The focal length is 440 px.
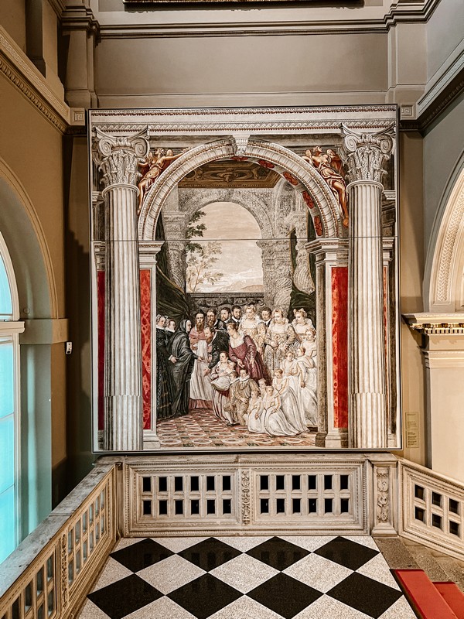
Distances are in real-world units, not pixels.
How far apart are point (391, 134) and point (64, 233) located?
10.1 feet

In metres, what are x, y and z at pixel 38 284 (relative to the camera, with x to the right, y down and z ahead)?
(-1.59, -0.21, 3.59)

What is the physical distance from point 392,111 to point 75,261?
10.4 feet

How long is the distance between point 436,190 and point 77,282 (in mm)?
3287

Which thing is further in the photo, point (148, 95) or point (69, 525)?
point (148, 95)

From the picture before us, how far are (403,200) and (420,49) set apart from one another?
1.35 metres

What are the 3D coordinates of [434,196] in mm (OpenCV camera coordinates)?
(1772, -993, 3834)

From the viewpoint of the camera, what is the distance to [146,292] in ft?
12.8

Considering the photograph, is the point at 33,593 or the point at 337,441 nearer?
the point at 33,593

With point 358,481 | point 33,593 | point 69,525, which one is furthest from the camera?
point 358,481

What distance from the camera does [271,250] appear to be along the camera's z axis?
3926mm

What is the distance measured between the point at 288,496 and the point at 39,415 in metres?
2.23

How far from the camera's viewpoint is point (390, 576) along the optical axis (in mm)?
3096

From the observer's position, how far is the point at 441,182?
12.1ft

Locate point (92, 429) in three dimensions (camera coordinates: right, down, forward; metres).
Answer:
(-1.24, 1.07, 3.88)

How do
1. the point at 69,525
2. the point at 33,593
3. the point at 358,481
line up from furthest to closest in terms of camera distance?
the point at 358,481, the point at 69,525, the point at 33,593

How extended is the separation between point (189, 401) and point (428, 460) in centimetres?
225

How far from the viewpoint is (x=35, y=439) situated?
3637 mm

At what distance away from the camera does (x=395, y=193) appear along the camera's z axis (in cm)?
392

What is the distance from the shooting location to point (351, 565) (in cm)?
327

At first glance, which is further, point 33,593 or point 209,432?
point 209,432

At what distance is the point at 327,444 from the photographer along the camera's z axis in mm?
3904

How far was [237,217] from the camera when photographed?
3932mm
